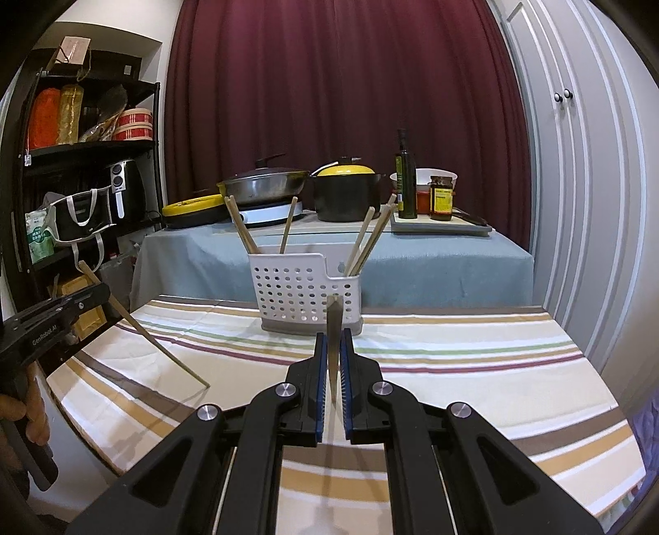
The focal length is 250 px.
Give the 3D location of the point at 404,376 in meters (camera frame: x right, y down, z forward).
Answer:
(0.098, 0.136, 0.320)

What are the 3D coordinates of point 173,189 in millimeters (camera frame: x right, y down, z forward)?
(-870, -483, 1116)

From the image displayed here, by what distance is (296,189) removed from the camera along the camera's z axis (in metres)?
0.795

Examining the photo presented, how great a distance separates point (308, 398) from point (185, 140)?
148.2cm

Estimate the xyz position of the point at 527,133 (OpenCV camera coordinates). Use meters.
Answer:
(0.796, -0.593, 0.672)

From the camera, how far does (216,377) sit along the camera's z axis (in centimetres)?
33.1

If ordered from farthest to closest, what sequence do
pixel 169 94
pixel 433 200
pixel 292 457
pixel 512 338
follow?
pixel 169 94 → pixel 433 200 → pixel 512 338 → pixel 292 457

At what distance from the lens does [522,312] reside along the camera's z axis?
0.423 metres

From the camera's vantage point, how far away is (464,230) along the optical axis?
600 millimetres

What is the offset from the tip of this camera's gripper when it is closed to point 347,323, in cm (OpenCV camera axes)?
(2.2, 4.1, 29.3)

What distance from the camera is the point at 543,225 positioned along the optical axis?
2.569 feet

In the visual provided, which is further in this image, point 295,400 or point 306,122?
point 306,122

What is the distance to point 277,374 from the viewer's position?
342 millimetres

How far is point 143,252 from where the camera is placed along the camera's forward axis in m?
0.770

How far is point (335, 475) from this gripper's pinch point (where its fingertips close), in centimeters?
16.7

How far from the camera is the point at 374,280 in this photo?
0.607 meters

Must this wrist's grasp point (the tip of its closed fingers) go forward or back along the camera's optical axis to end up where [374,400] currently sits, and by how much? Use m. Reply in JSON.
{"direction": "back", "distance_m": 0.058}

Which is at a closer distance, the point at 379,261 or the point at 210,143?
the point at 379,261

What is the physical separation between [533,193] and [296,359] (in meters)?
1.126

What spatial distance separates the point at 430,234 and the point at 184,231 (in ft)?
2.622

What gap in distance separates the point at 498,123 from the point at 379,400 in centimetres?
106.7

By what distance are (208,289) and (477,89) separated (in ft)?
4.258

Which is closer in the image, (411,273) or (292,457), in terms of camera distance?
(292,457)

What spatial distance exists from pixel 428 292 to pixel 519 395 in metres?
0.372

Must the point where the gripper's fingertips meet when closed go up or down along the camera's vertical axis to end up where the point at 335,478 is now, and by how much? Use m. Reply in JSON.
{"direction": "down", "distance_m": 0.157}

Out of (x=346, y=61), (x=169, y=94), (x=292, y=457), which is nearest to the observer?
(x=292, y=457)

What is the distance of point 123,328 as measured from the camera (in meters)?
0.456
